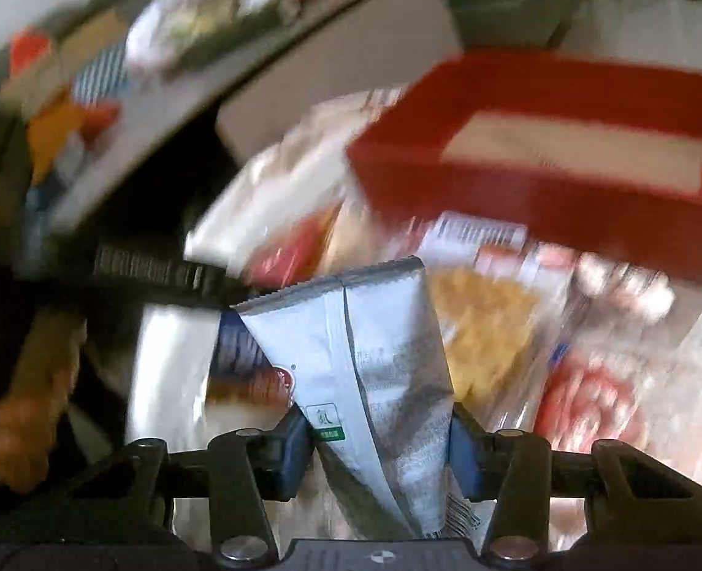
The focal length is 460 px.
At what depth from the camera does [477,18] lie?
852 millimetres

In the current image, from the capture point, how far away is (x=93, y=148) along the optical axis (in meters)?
0.640

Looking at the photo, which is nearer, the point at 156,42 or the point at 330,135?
the point at 330,135

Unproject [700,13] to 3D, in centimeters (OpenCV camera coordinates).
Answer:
(113.8, -94.0, 98.3)

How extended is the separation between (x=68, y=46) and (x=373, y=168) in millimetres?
1533

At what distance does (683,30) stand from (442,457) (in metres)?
1.523

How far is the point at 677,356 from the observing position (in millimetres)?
215

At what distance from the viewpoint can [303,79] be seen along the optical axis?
1.873 feet

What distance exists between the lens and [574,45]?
1063 millimetres

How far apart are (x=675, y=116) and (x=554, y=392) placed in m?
0.262

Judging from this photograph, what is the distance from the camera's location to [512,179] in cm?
25.4

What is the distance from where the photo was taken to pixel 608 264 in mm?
248

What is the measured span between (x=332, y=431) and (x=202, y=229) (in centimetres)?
41.6

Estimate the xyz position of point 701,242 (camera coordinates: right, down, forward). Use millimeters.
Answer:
(188, -26, 194)

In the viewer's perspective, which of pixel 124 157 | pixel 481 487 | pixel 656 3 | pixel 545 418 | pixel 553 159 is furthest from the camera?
pixel 656 3

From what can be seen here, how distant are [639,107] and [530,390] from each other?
0.274 m

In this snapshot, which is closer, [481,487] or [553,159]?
[481,487]

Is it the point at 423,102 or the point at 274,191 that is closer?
the point at 423,102

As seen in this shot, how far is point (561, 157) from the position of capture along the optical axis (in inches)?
14.22

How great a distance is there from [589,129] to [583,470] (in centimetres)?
38.5

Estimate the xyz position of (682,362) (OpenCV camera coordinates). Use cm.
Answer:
(19.1, 4.3, 21.2)

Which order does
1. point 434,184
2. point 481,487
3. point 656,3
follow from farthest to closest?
1. point 656,3
2. point 434,184
3. point 481,487

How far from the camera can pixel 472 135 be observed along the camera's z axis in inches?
17.15
